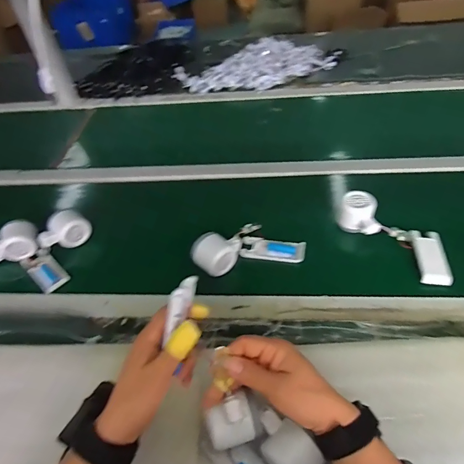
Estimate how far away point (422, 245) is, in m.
0.560
